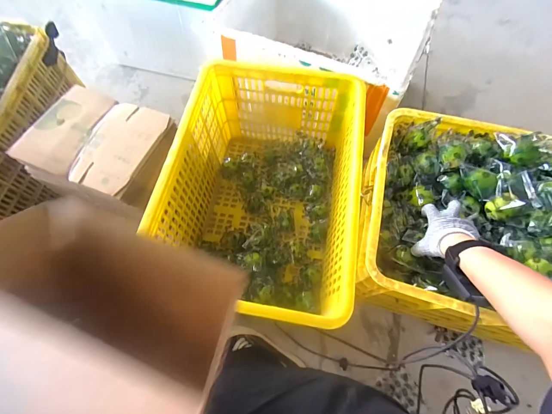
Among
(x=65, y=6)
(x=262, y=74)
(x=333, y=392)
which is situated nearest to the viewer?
(x=333, y=392)

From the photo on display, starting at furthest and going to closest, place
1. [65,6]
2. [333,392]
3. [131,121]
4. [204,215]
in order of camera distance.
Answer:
1. [65,6]
2. [204,215]
3. [131,121]
4. [333,392]

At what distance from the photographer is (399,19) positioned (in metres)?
0.933

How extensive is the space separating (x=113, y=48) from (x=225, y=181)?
0.699 m

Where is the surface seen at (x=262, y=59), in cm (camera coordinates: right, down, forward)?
(-3.5, -40.0, 74.3)

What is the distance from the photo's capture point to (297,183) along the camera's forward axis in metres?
0.865

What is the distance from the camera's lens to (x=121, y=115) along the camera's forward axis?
0.624 metres

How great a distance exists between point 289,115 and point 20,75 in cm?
71.2

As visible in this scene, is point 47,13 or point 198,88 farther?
point 47,13

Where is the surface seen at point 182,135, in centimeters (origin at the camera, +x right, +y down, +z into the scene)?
(-20.9, -15.9, 61.5)

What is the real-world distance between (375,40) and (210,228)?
90.8 cm

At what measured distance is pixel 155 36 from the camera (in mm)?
976

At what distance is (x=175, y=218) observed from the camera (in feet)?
2.084

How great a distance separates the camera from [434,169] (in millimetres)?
617

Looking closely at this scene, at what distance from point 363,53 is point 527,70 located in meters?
0.629

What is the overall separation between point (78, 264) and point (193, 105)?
1.564 feet

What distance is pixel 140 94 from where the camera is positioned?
1.079 m

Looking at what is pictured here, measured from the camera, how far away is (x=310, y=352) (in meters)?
0.717

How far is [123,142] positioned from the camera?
23.35 inches

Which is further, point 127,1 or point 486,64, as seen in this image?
point 486,64

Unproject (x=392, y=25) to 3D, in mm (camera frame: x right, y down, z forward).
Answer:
(406, -631, 955)

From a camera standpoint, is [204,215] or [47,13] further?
[47,13]

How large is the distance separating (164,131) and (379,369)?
75.9 centimetres
